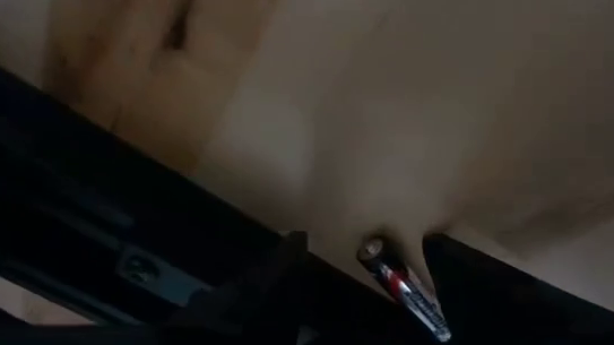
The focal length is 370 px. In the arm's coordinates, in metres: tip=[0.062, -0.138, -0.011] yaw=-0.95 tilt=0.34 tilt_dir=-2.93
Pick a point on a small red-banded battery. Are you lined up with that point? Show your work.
Small red-banded battery: at (406, 303)
Where the gripper would land: (368, 248)
Error right in the image ~ 0.013 m
Error up in the image ~ -0.014 m
Image right, in the arm's axes = (cos(yaw), sin(yaw)) = (cos(-0.95), sin(-0.95)) = (0.582, -0.813)
Image up, in the arm's axes = (-sin(yaw), cos(yaw)) = (0.813, 0.582)
Move = error right * image right + error up * image up = 0.013 * (0.582, -0.813) + (-0.014) * (0.813, 0.582) = (-0.004, -0.019) m
Target = tip + move = (0.062, -0.138) + (-0.004, -0.019) = (0.058, -0.157) m
Length of the move = sqrt((-0.004)**2 + (-0.019)**2) = 0.019 m
Lined up (within 0.02 m)? 0.019 < 0.02, so yes
